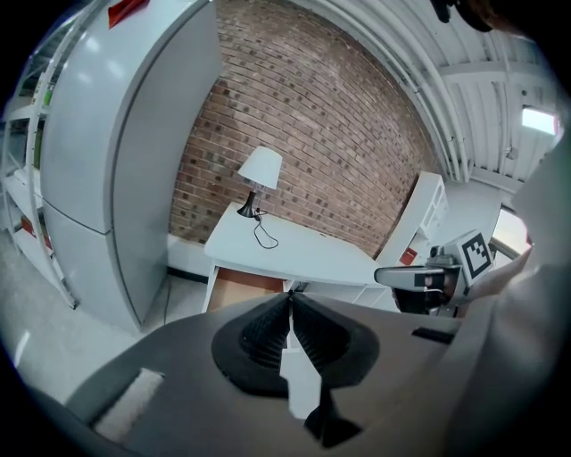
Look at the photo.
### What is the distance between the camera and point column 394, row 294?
Roughly 7.1 in from the viewpoint.

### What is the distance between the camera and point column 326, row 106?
Roughly 29.6 in from the viewpoint.

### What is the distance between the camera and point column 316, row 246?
Roughly 30.0 in from the viewpoint.

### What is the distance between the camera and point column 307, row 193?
Roughly 38.9 in from the viewpoint.

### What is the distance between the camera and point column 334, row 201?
Roughly 42.3 in from the viewpoint.

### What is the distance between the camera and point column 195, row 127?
Roughly 24.3 in from the viewpoint.

